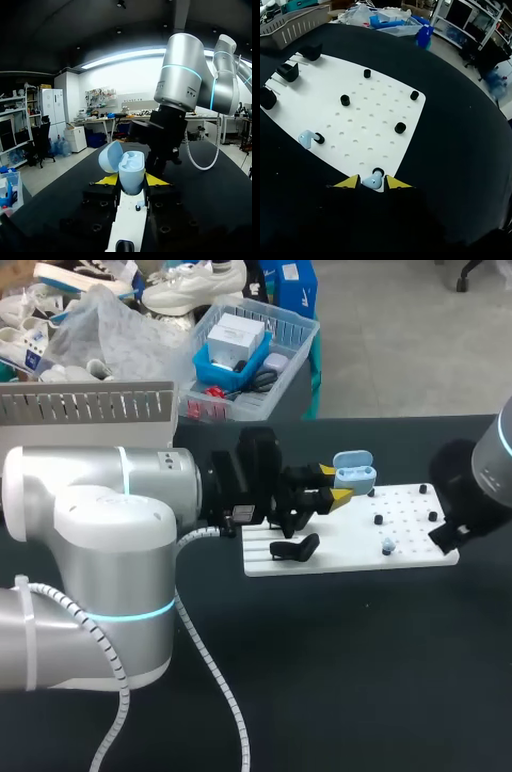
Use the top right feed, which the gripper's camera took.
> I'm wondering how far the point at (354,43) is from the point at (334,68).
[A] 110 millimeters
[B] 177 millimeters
A
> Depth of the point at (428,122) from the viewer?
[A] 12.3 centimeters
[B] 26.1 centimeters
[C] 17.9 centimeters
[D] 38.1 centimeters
C
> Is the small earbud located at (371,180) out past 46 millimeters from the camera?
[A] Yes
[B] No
A
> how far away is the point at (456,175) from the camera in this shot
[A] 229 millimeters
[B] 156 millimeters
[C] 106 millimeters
B
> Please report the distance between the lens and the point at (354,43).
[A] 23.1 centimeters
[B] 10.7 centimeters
A
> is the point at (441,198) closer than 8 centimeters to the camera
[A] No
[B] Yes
A
